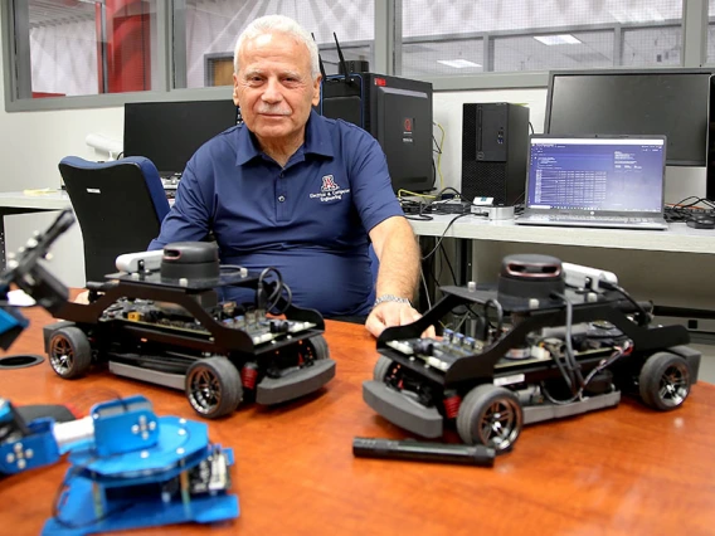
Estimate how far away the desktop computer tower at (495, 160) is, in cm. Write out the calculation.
Opposite edges: (497, 102), (496, 204)
True span ≈ 38.4 cm
Span in the image = √((497 - 496)² + (204 - 102)²) = 102 px
Focal length ≈ 710 px
Distance from the camera = focal length × true span / span in the image = 710 × 38.4 / 102 = 267.3 cm
